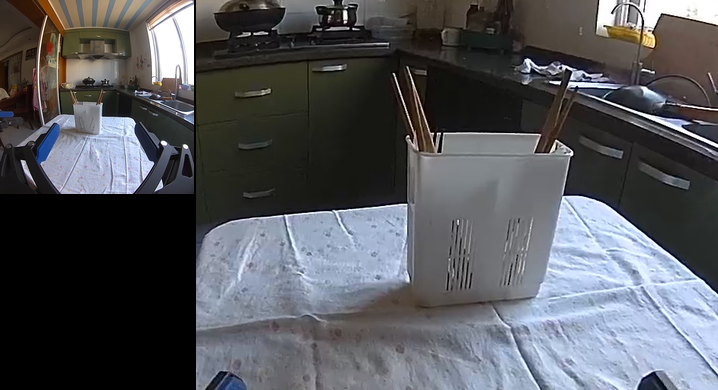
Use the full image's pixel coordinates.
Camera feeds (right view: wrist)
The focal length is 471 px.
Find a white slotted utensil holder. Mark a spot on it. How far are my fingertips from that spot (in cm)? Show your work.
Where the fingertips would meet: pixel (439, 370), depth ≈ 13.1 cm
White slotted utensil holder: pixel (490, 224), depth ≈ 42.4 cm
Forward = object depth - fingertip depth = 42.4 - 13.1 = 29.3 cm
Right of the fingertips ≈ 4.5 cm
Down from the fingertips ≈ -5.6 cm
Distance = sqrt(forward^2 + right^2 + down^2) = sqrt(29.3^2 + 4.5^2 + (-5.6)^2) = 30.2 cm
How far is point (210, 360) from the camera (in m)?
0.368
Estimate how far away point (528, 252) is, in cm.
45.1
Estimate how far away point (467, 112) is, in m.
1.526
